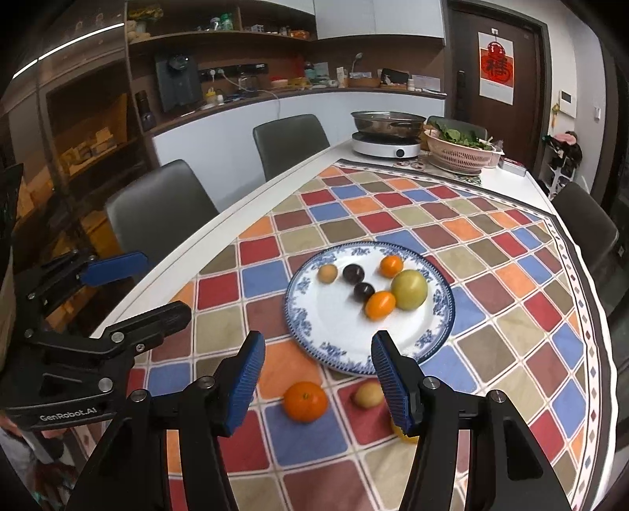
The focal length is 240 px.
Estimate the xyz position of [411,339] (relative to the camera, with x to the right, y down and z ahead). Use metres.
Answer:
(0.106, 0.078, 0.254)

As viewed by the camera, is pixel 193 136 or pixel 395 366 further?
pixel 193 136

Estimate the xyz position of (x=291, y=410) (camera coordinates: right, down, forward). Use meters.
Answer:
(-0.024, 0.126, 0.191)

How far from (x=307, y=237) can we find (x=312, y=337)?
0.208 meters

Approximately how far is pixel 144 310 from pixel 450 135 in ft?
3.159

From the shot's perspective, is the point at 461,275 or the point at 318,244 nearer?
the point at 461,275

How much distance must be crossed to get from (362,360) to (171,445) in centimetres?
23.4

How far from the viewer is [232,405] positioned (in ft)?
0.230

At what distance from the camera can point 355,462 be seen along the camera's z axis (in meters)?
0.168

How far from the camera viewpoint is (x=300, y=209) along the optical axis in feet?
1.652

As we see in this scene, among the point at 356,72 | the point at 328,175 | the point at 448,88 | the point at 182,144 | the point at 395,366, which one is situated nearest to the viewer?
the point at 395,366

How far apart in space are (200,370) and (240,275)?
16.4 cm

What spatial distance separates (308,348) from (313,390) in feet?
0.185

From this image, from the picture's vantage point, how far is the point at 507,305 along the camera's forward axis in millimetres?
271

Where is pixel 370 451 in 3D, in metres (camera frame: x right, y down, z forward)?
(0.048, 0.166, 0.174)

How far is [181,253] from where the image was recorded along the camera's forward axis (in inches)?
16.87

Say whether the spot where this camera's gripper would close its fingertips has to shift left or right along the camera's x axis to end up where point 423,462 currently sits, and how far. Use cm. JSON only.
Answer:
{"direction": "right", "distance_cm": 2.6}

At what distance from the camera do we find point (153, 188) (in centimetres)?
66.1

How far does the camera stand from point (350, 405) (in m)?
0.212

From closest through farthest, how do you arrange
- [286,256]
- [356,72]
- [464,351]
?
[464,351] → [286,256] → [356,72]

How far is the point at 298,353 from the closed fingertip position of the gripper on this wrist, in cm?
14.7

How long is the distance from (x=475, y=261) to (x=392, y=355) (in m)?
0.339

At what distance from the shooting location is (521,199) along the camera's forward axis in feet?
1.669

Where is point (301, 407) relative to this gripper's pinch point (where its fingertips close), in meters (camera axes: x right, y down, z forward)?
(-0.016, 0.083, 0.060)

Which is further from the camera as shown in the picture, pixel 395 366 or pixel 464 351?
pixel 464 351

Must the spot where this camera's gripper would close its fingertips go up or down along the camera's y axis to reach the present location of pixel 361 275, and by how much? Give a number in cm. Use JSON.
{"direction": "up", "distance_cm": 3.1}

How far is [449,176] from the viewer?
61.5cm
